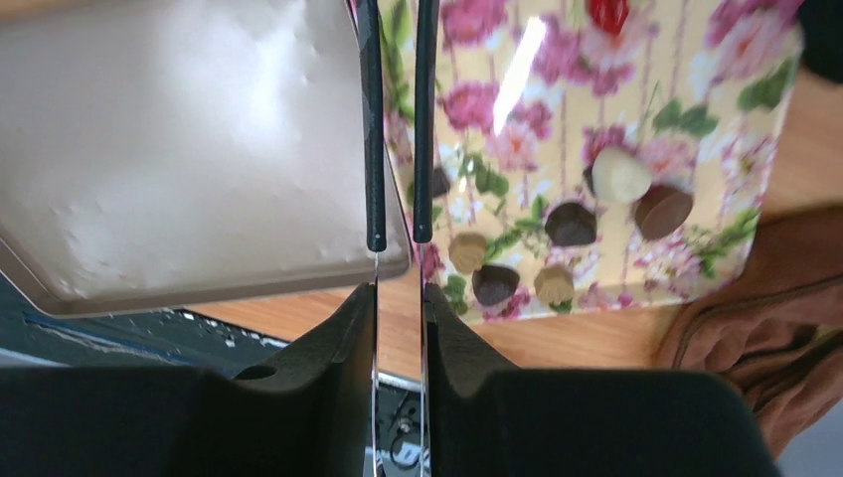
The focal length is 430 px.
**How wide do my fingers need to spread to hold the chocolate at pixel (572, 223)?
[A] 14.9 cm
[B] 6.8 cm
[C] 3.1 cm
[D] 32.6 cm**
[C] 3.1 cm

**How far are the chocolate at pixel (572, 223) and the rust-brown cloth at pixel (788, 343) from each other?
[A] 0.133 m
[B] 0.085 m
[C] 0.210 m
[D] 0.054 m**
[C] 0.210 m

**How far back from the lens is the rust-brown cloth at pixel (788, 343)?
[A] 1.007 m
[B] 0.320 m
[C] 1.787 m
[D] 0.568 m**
[B] 0.320 m

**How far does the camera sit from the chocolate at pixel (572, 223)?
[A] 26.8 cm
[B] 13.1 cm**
[A] 26.8 cm

